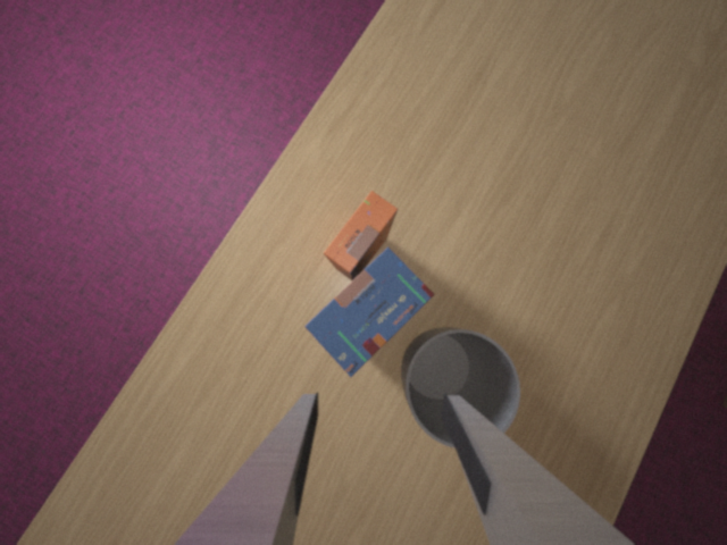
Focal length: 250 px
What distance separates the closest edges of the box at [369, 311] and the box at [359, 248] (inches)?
0.3
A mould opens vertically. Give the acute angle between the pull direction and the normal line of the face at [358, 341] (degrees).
0
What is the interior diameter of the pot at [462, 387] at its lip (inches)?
4.0
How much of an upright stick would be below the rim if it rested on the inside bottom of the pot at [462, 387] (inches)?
3.3
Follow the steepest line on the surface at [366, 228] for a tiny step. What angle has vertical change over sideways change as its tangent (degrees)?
0
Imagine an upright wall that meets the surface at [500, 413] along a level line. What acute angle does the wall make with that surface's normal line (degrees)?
89
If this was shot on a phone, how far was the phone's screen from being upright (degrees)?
83
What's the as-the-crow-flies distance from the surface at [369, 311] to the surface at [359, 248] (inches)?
2.3
